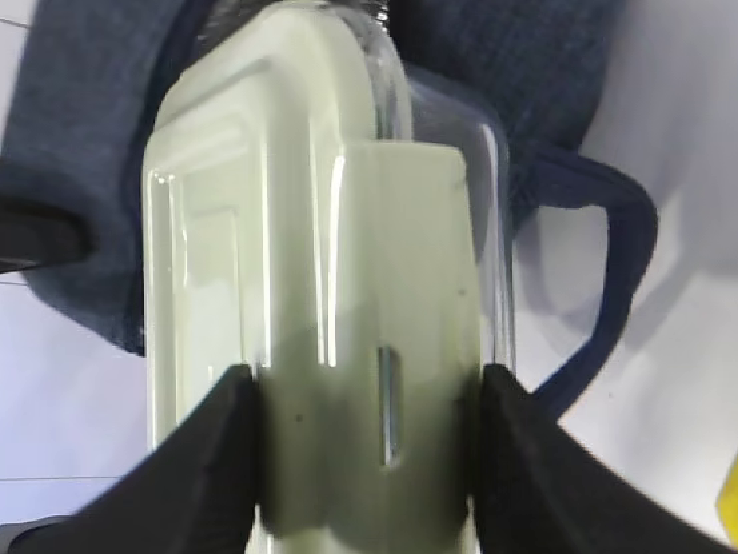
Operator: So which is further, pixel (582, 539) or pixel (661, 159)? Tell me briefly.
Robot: Pixel (661, 159) is more distant.
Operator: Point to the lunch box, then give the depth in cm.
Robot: (330, 309), 9.5 cm
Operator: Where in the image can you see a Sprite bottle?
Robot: I can't find the Sprite bottle in this picture.
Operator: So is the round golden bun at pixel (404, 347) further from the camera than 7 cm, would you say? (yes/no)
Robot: I don't see a round golden bun.
